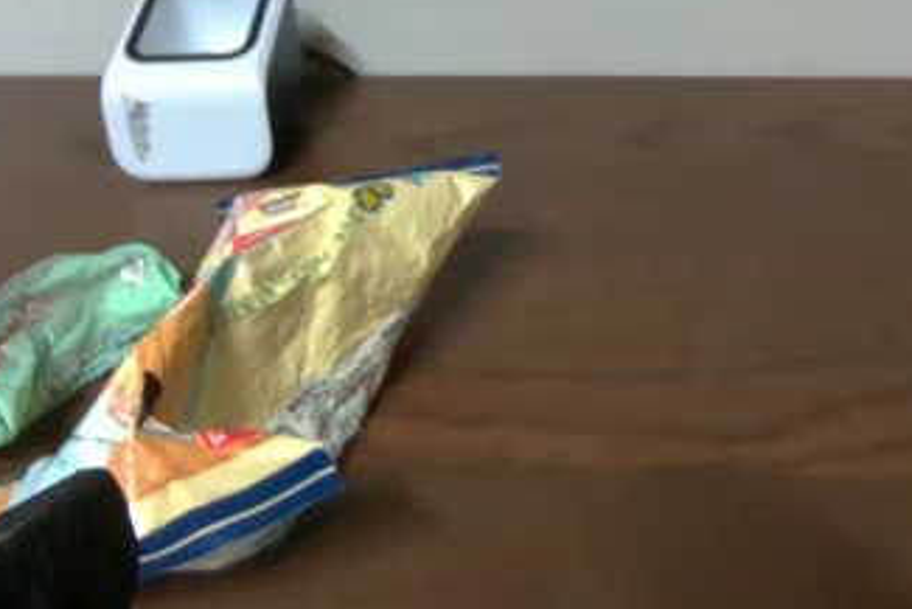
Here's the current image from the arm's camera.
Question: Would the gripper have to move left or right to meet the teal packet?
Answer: Left.

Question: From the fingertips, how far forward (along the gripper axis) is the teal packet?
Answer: 21.9 cm.

